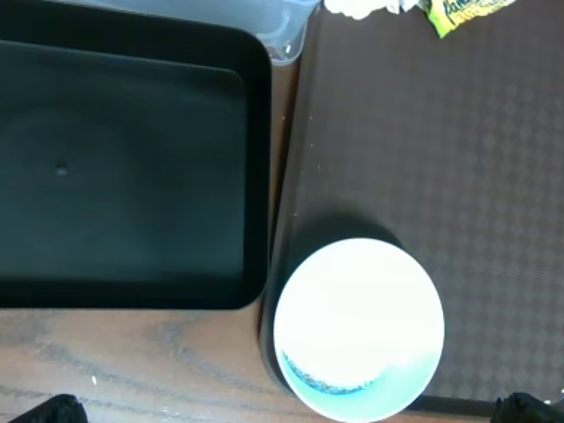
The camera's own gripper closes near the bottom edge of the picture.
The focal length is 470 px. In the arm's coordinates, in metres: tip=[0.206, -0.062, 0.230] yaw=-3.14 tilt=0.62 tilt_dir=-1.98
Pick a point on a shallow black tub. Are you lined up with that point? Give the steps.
Shallow black tub: at (42, 166)
Going straight down, the gripper lands at: (191, 336)
Gap right in the picture ≈ -0.101 m
Gap up in the picture ≈ 0.110 m
Picture right, in the arm's axes = (cos(yaw), sin(yaw)) = (cos(-3.14), sin(-3.14)) = (-1.000, -0.002)
Picture up, in the arm's axes = (-sin(yaw), cos(yaw)) = (0.002, -1.000)
Move = gap right · picture right + gap up · picture up = -0.101 · (-1.000, -0.002) + 0.110 · (0.002, -1.000) = (0.101, -0.110) m
Target = tip + move = (0.206, -0.062) + (0.101, -0.110) = (0.307, -0.172) m
Distance to move = √(0.101² + (-0.110)²) = 0.149 m
Lined up (within 0.02 m)? 0.149 ≥ 0.02, so no
